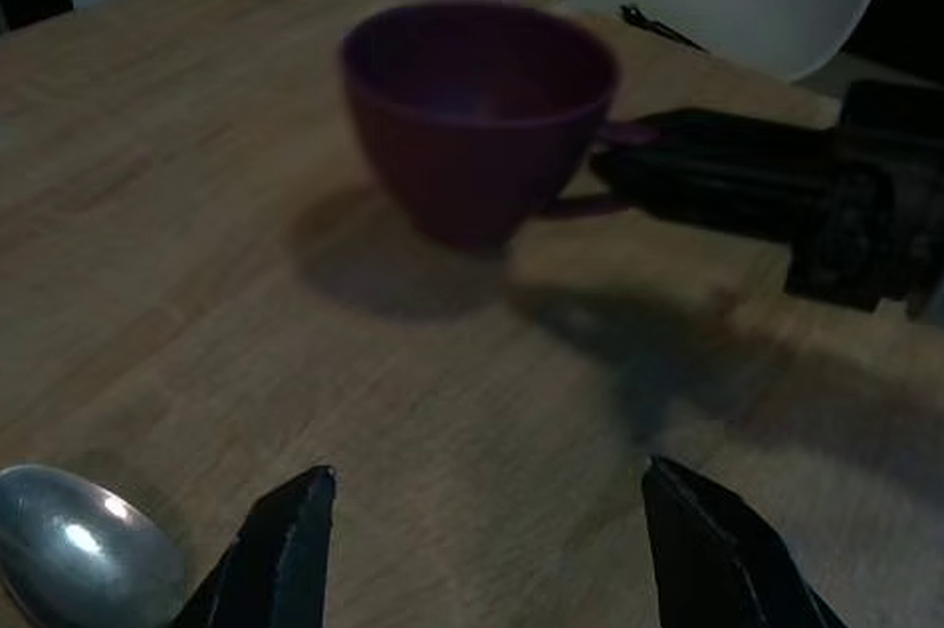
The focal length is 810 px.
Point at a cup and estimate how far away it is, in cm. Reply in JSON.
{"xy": [478, 100], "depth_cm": 29.2}
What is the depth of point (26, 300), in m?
0.315
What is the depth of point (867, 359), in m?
0.326
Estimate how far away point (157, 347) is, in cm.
30.2
